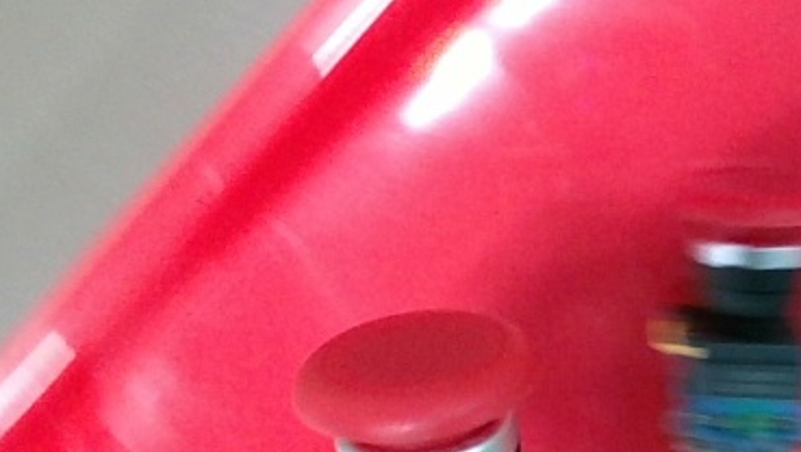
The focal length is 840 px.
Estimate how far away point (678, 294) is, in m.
0.240
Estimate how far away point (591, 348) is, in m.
0.247
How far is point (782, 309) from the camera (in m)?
0.222
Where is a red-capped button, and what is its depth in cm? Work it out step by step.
Position in the image: (409, 383)
Endpoints: (298, 383), (526, 383)
Size in the image = 526 - 298 = 228 px
Actual size ≈ 3.8 cm
Depth = focal length * actual size / size in the image = 840 * 3.8 / 228 = 14.0 cm
